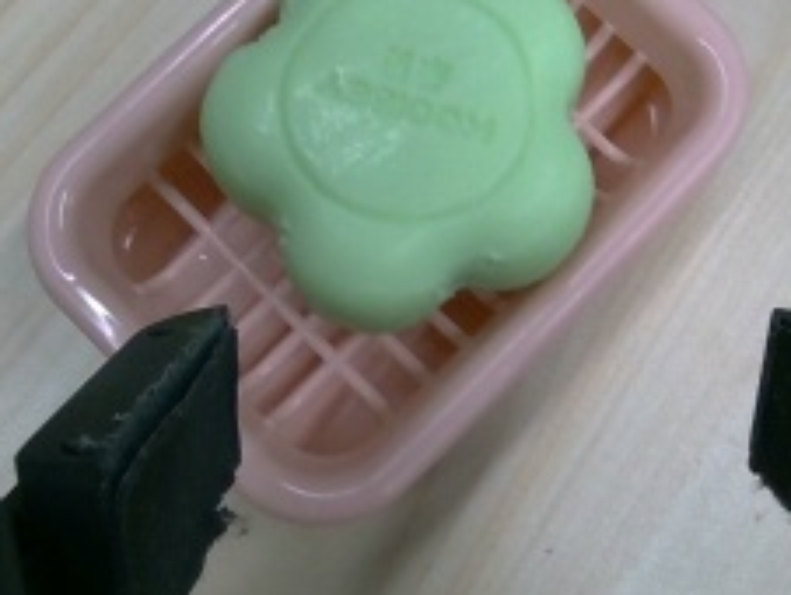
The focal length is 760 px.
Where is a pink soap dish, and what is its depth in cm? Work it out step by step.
Pixel: (362, 404)
Opposite edges: (225, 1), (554, 330)
Span in pixels = sqrt((554 - 225)^2 + (330 - 1)^2) = 465 px
Real span ≈ 8.5 cm
Depth = focal length * real span / span in pixels = 760 * 8.5 / 465 = 13.9 cm
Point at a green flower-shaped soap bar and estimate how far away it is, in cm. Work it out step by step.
Pixel: (390, 141)
Opposite edges: (221, 184), (582, 60)
Span in pixels = sqrt((582 - 221)^2 + (184 - 60)^2) = 382 px
Real span ≈ 6.2 cm
Depth = focal length * real span / span in pixels = 760 * 6.2 / 382 = 12.3 cm
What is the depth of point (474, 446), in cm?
16.2
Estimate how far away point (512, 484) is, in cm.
16.1
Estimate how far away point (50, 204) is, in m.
0.13
